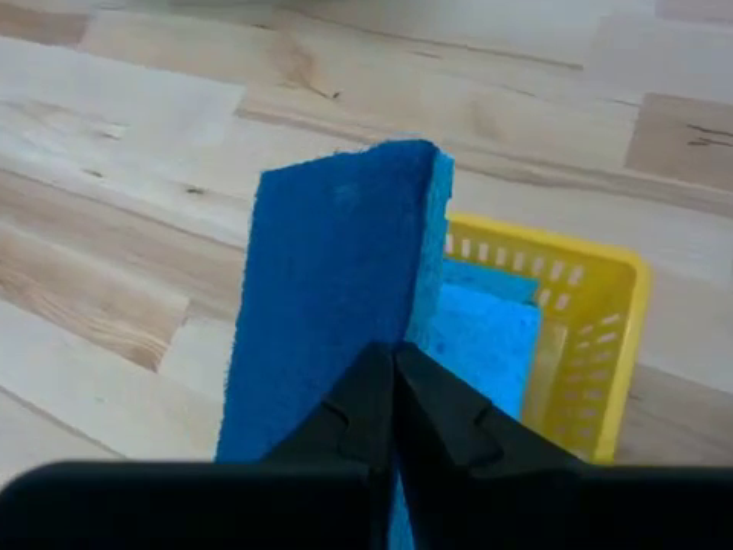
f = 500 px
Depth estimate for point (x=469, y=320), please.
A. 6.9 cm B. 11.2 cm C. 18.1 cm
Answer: C
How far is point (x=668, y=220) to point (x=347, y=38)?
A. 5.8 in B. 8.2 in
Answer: B
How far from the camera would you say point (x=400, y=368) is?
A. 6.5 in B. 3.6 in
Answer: B
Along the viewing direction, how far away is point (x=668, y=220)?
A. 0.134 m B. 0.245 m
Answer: B
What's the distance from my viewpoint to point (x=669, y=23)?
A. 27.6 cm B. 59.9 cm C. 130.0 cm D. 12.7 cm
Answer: A
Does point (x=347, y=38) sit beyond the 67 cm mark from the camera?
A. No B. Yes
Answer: A
